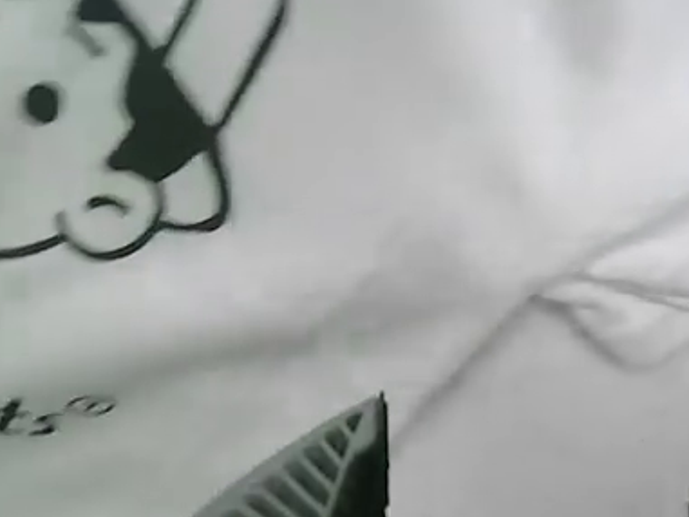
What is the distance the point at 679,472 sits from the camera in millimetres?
218

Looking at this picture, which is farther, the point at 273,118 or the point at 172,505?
the point at 172,505

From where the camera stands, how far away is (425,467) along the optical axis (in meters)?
0.230

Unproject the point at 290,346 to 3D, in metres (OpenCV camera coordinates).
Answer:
(-0.015, 0.024, 0.226)

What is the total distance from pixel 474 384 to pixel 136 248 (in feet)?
0.319

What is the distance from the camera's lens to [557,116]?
0.639 feet

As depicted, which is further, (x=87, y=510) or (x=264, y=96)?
(x=87, y=510)

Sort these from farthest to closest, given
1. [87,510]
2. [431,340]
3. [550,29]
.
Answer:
[87,510]
[431,340]
[550,29]

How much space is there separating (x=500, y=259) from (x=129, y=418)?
11.5cm

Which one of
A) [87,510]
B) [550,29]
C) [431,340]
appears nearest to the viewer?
[550,29]

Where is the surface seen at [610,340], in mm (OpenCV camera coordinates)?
(70, 22, 210)

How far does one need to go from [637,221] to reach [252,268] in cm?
10.1

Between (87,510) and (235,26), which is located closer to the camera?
(235,26)

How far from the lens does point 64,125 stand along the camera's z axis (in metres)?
0.216

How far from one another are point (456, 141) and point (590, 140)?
33mm

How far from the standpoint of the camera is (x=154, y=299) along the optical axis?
0.227 m

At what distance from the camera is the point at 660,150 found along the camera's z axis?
193 millimetres

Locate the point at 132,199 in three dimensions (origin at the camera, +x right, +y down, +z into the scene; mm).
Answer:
(-54, -15, 220)

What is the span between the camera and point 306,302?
22.1 centimetres

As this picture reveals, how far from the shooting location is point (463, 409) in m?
0.223

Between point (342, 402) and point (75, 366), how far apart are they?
0.075 metres

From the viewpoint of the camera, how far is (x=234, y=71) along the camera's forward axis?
205 mm

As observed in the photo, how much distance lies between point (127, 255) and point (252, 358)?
0.043 m
